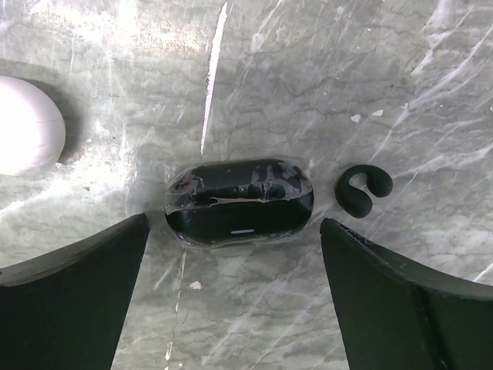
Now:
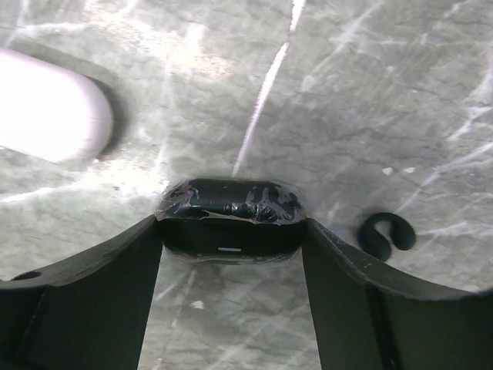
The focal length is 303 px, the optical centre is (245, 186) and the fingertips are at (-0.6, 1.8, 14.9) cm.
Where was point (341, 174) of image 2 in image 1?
[310, 130]
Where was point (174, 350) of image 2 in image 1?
[183, 332]
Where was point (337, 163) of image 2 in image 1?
[304, 119]
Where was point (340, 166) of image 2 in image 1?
[307, 123]
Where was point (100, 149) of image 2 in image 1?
[59, 152]
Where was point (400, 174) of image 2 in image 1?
[369, 119]
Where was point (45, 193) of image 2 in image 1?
[17, 208]
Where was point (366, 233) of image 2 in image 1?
[342, 190]
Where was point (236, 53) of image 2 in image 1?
[176, 24]
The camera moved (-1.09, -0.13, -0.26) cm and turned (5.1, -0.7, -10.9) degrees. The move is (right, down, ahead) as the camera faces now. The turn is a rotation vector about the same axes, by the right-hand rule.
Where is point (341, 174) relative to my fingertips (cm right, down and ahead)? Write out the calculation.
Same point in image 1: (310, 130)
Lens distortion: small
Without the rotation = (310, 130) rotated by (-5.1, 0.7, 10.9) degrees = (320, 171)
Shift in x = 320 - 341 = -21 px
Pixels from centre = 320 - 245 = 75 px
Depth = (focal length * move right - pixels from centre * move ahead) / shift = (303 * (-1.09) - 75 * (-0.26)) / (-21) = (-330.27 - (-19.5)) / (-21) = -310.77 / (-21) = 14.8 cm
Right of the camera = (x - centre x) * depth / focal length = (341 - 245) * 14.8 / 303 = 4.7 cm
Down from the camera = (y - centre y) * depth / focal length = (174 - 186) * 14.8 / 303 = -0.6 cm
From the fingertips = (right, down, depth) - fingertips = (4.7, -0.6, 14.8) - (-0.6, 1.8, 14.9) = (5.3, -2.4, -0.1) cm
Between the fingers? no
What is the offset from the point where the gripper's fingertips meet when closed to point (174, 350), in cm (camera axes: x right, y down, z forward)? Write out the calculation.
Same point in image 1: (183, 332)
Lens distortion: small
Without the rotation = (183, 332) rotated by (-5.1, 0.7, 10.9) degrees = (154, 351)
Shift in x = 154 - 174 = -20 px
Pixels from centre = 154 - 245 = -91 px
Depth = (focal length * move right - pixels from centre * move ahead) / shift = (303 * (-1.09) - (-91) * (-0.26)) / (-20) = (-330.27 - 23.66) / (-20) = -353.93 / (-20) = 17.7 cm
Right of the camera = (x - centre x) * depth / focal length = (174 - 245) * 17.7 / 303 = -4.1 cm
Down from the camera = (y - centre y) * depth / focal length = (350 - 186) * 17.7 / 303 = 9.6 cm
From the fingertips = (right, down, depth) - fingertips = (-4.1, 9.6, 17.7) - (-0.6, 1.8, 14.9) = (-3.5, 7.8, 2.8) cm
Between the fingers? no
